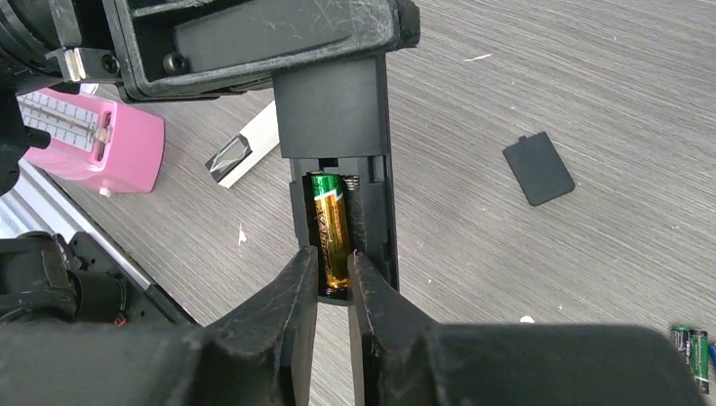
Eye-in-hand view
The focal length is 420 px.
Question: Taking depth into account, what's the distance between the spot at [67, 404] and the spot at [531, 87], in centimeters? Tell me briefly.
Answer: The distance from the spot at [67, 404] to the spot at [531, 87] is 41.4 centimeters.

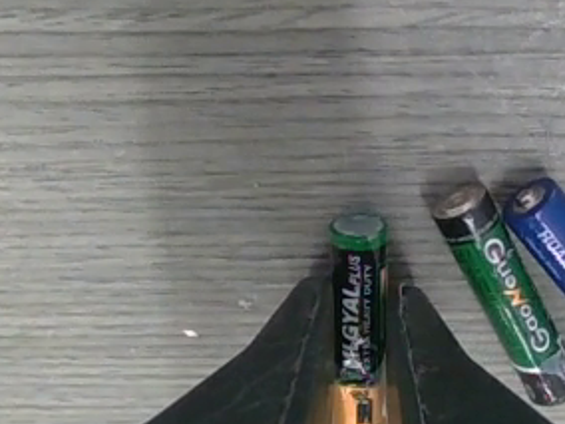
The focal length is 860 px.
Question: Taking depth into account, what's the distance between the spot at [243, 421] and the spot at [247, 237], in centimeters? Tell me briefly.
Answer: The distance from the spot at [243, 421] to the spot at [247, 237] is 6.3 centimeters.

